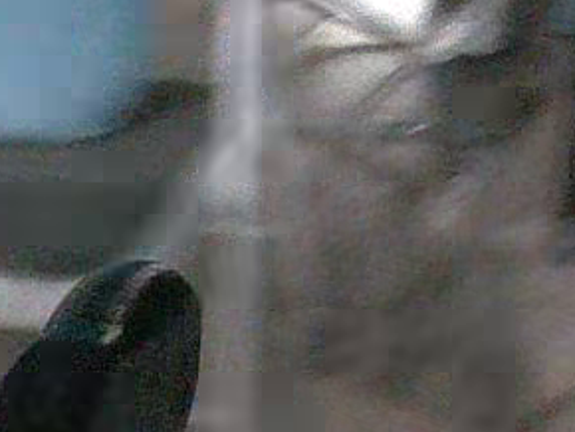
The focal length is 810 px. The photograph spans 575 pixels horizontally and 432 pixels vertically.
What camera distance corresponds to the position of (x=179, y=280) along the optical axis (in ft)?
0.32

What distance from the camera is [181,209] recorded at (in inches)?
27.63

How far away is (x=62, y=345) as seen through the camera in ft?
0.25

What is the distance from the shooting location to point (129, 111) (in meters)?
0.82

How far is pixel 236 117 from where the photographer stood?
803mm

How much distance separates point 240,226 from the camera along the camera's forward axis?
2.606 feet

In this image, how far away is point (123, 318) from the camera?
0.08 metres

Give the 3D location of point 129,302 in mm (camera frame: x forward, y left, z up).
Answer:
(85, 16, -9)

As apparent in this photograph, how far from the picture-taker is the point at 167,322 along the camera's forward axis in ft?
0.29

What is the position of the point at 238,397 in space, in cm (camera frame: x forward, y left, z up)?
(79.8, 4.6, -17.9)

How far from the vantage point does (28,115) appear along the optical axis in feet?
2.69
